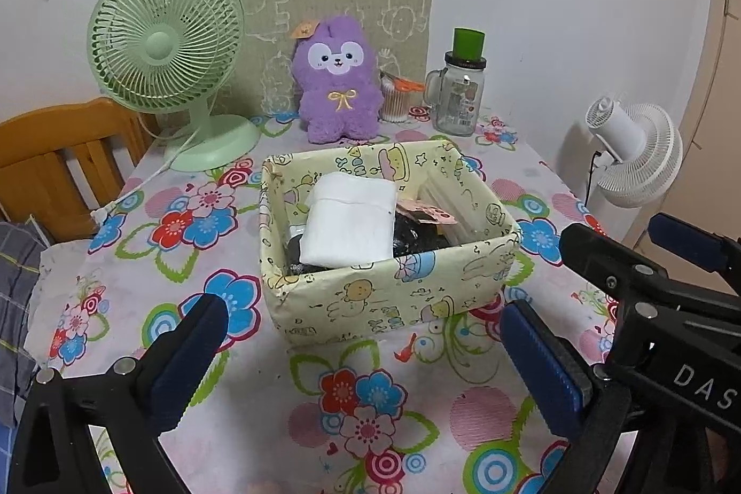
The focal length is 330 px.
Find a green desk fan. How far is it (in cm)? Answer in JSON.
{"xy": [166, 25], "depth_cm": 28.9}
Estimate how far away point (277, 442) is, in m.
0.192
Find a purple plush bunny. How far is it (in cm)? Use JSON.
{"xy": [335, 71], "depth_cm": 48.5}
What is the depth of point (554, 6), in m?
0.541
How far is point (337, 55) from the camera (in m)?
0.488
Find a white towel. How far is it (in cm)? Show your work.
Position in the image: (350, 218)
Edges: (308, 218), (393, 224)
Apparent span = √((393 − 308)² + (224 − 218)²) = 85 px
True span ≈ 6.8 cm
Distance = focal length × true span ÷ apparent span = 330 × 6.8 ÷ 85 = 26.4 cm
